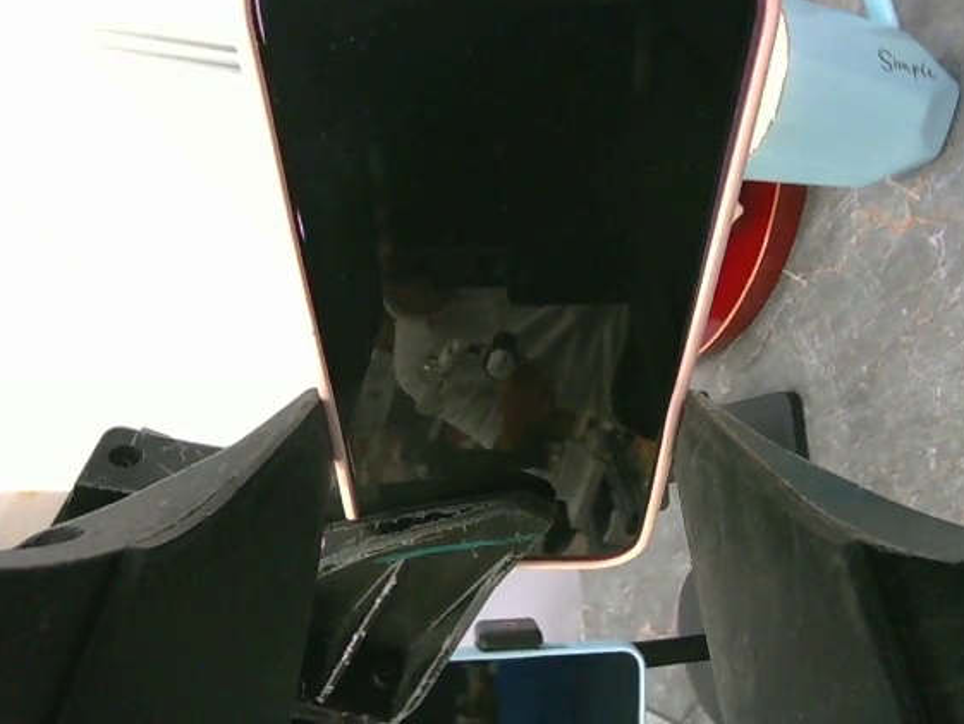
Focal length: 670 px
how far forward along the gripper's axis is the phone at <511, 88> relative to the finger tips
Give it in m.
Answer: 0.008 m.
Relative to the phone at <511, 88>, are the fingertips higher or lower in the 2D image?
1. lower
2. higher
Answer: 1. lower
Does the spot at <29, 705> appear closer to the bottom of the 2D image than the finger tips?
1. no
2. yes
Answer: 2. yes
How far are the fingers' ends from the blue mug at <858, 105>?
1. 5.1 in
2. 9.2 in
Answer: 2. 9.2 in
